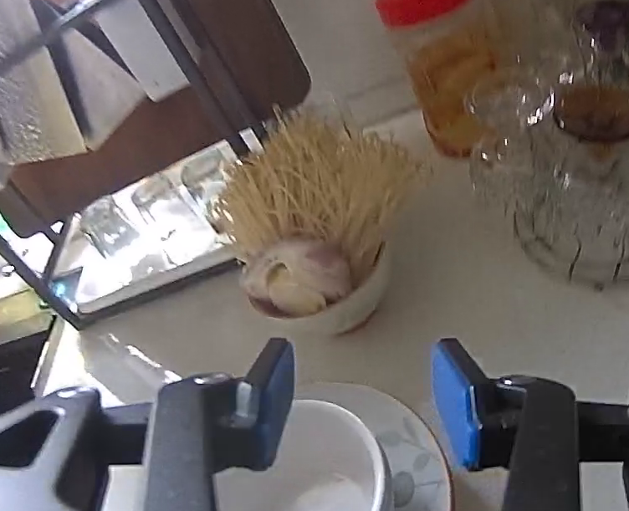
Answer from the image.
(1) What's the range from the camera to the leaf-patterned plate located at [417, 462]? Answer in a sentence.
Solution: The range from the camera to the leaf-patterned plate located at [417, 462] is 35.0 centimetres.
(2) Does the spot at pixel [621, 104] appear deeper in the image than the spot at pixel [600, 240]?
Solution: Nope.
(3) What distance separates the spot at pixel [223, 45] from the camera? Answer in a sentence.
Solution: Along the camera's viewing axis, the spot at pixel [223, 45] is 54.4 centimetres out.
(4) In this picture, how far from the camera is the spot at pixel [30, 77]? Answer in a sentence.
Solution: Relative to the camera, the spot at pixel [30, 77] sits at a depth of 47.6 centimetres.
(5) the depth at the spot at pixel [161, 475]? Answer in a sentence.
Solution: By my estimate, the spot at pixel [161, 475] is 6.9 centimetres from the camera.
(6) Estimate the distance between the camera and the spot at pixel [0, 278]. Answer in a sentence.
Solution: The scene depth at the spot at pixel [0, 278] is 86.4 centimetres.
(7) distance camera the spot at pixel [30, 104]
Answer in a sentence.
Solution: Along the camera's viewing axis, the spot at pixel [30, 104] is 49.6 centimetres out.
(8) Any idea how far the leaf-patterned plate located at [417, 462] is from the spot at pixel [621, 104]? Answer in a sentence.
Solution: Taking depth into account, the leaf-patterned plate located at [417, 462] and the spot at pixel [621, 104] are 25.0 centimetres apart.
